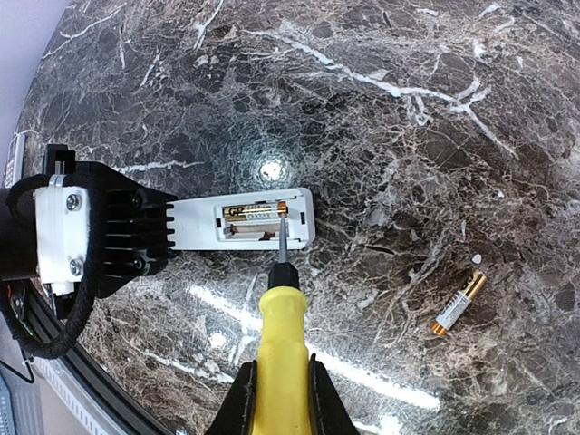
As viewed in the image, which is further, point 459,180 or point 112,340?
point 112,340

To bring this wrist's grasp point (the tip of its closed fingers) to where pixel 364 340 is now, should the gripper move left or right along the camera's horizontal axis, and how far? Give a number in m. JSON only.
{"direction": "right", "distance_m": 0.051}

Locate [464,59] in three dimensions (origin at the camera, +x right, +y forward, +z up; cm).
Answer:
(12.1, 16.3, 10.5)

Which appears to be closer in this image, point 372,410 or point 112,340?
point 372,410

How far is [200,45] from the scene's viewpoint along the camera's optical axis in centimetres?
25.1

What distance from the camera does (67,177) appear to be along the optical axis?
4.25 inches

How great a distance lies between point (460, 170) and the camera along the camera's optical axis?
6.39 inches

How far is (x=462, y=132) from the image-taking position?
163 millimetres

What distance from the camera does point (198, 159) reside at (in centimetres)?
23.7

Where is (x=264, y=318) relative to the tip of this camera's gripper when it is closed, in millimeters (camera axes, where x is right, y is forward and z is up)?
(-7, 17, 15)

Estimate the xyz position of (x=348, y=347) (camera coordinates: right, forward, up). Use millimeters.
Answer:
(42, 180, -81)

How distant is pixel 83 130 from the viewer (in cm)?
31.7

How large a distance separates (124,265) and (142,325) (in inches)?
6.75

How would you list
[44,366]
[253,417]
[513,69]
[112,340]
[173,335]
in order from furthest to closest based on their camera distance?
[44,366], [112,340], [173,335], [513,69], [253,417]

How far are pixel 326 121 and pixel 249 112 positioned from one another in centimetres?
6.1

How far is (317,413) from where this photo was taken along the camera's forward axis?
0.063m

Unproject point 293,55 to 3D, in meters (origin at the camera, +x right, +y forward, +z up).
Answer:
(0.009, 0.212, 0.122)

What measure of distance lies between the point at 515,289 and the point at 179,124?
0.276 meters

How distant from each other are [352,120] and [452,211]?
0.086 meters

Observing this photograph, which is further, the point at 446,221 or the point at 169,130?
the point at 169,130

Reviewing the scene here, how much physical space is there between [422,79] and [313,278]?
0.487 feet

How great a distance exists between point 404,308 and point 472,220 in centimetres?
6.6

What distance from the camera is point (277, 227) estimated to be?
0.186 metres

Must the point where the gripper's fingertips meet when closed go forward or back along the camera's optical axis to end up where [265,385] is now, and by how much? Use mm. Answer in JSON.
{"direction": "back", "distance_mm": 17}

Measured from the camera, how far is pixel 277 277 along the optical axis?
0.124 meters

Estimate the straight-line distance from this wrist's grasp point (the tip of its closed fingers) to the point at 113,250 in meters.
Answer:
0.078

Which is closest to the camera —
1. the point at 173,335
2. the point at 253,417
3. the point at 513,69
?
the point at 253,417
